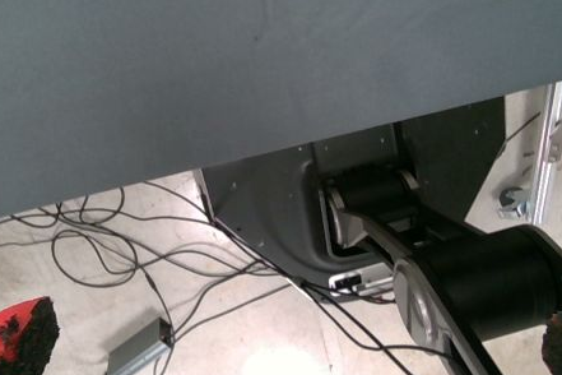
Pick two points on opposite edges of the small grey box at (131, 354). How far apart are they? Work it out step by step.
Actual size ≈ 23.5 cm
Edge pixels: (106, 373), (171, 327)
Apparent size = √((171 − 106)² + (373 − 327)²) = 80 px
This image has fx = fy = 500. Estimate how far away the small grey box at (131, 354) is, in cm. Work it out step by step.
Depth = focal length × actual size ÷ apparent size = 500 × 23.5 ÷ 80 = 146.9 cm
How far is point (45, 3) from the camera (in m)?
0.240
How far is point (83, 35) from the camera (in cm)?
25.0
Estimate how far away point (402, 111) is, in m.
0.302
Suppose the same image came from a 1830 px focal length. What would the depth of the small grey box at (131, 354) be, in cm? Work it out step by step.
Depth = focal length × actual size ÷ apparent size = 1830 × 23.5 ÷ 80 = 537.6 cm
